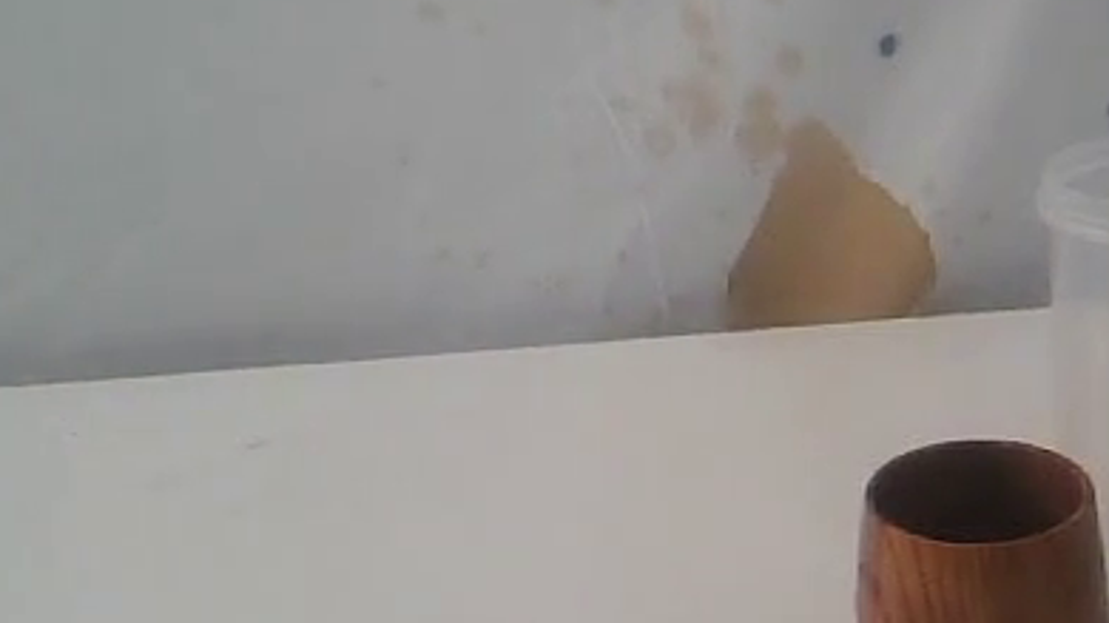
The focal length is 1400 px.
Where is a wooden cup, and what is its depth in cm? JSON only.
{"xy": [982, 607], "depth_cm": 38.8}
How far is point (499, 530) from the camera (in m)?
0.58
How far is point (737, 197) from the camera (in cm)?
77.7
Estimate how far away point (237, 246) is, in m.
0.78
